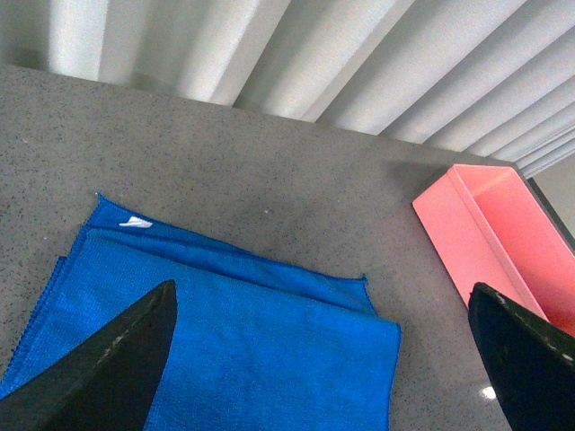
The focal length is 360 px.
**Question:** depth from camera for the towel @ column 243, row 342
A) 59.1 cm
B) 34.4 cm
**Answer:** B) 34.4 cm

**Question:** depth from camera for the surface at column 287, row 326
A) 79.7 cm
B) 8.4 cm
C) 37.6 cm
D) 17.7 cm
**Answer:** C) 37.6 cm

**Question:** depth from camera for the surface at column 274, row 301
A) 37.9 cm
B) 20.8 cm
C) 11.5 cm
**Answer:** A) 37.9 cm

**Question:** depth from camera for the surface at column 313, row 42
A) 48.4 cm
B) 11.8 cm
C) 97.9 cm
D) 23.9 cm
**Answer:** A) 48.4 cm

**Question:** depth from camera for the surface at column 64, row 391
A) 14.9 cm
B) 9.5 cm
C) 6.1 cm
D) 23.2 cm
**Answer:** C) 6.1 cm

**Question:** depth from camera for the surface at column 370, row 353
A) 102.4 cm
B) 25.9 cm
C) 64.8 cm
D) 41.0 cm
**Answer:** D) 41.0 cm

